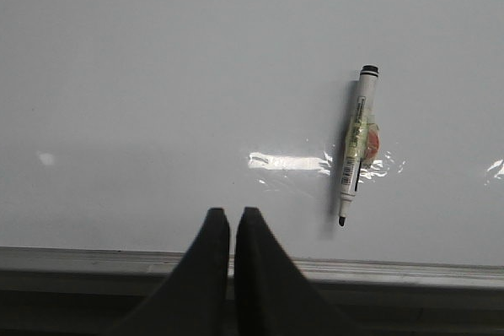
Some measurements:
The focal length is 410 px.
**Distance from the jaw tips to the marker along the approach axis in inches? Number only.**
8.6

**does the gripper need to shift left to line up with the marker
Write 1 for yes and 0 for no.**
0

